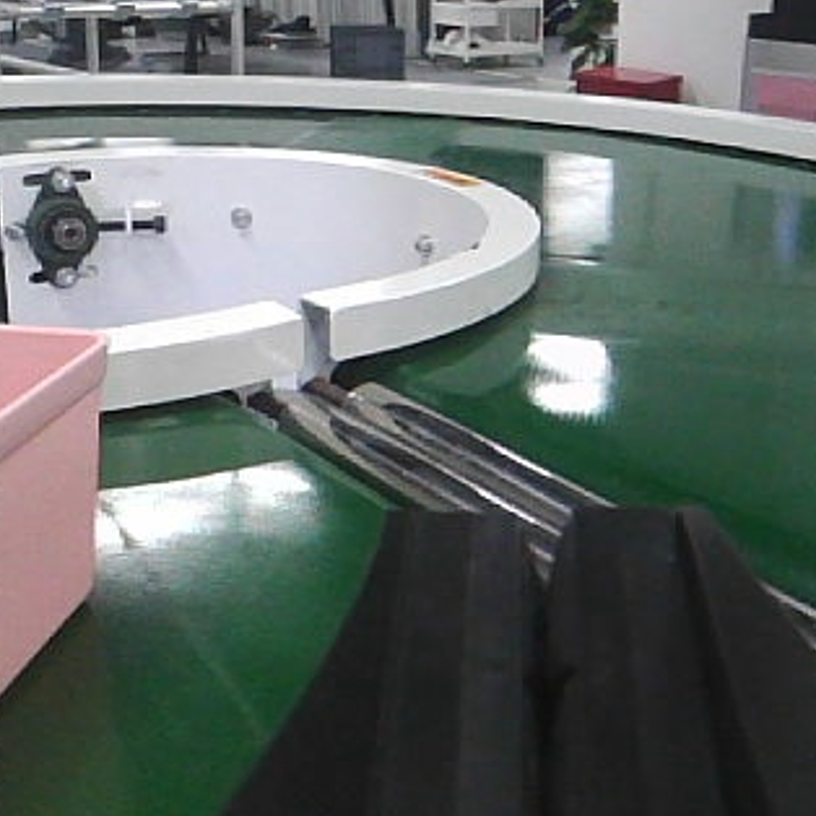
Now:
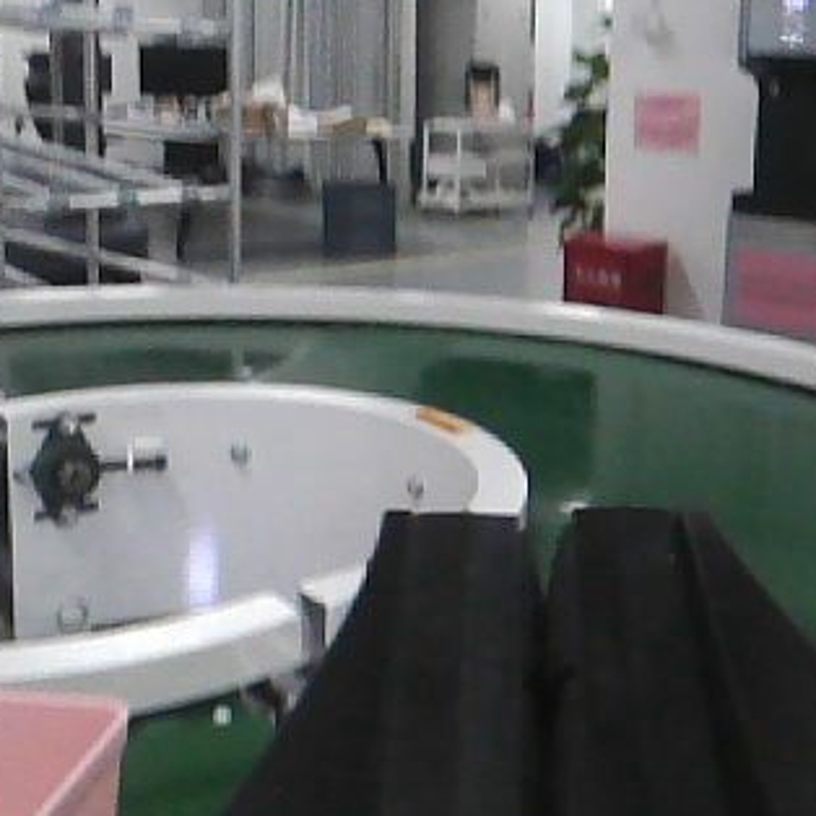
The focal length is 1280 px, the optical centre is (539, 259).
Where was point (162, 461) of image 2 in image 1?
[161, 224]
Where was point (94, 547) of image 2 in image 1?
[95, 312]
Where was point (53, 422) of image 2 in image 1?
[45, 176]
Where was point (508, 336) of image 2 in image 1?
[517, 122]
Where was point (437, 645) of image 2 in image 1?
on the gripper
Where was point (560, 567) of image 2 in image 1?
on the gripper
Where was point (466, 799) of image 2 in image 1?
on the gripper
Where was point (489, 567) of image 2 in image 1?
on the gripper
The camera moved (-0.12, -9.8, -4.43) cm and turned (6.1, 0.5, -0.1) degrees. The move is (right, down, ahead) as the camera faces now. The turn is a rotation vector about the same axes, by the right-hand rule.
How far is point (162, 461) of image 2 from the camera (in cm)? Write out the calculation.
In image 1: (161, 224)
Lens distortion: small
Without the rotation = (161, 224) rotated by (-6.1, -0.5, 0.1) degrees = (148, 360)
Parallax in y = 360 - 461 = -101 px
Pixels from centre = 360 - 259 = 101 px
Depth = (focal length * move down - pixels from centre * move ahead) / parallax = (1280 * (-9.8) - 101 * (-4.43)) / (-101) = (-12544 - (-447.43)) / (-101) = -12096.57 / (-101) = 119.8 cm
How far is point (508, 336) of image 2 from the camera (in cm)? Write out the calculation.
In image 1: (517, 122)
Lens distortion: small
Without the rotation = (517, 122) rotated by (-6.1, -0.5, 0.1) degrees = (506, 259)
Parallax in y = 259 - 336 = -77 px
Pixels from centre = 259 - 259 = 0 px
Depth = (focal length * move down - pixels from centre * move ahead) / parallax = (1280 * (-9.8) - 0 * (-4.43)) / (-77) = (-12544 - 0) / (-77) = -12544 / (-77) = 162.9 cm
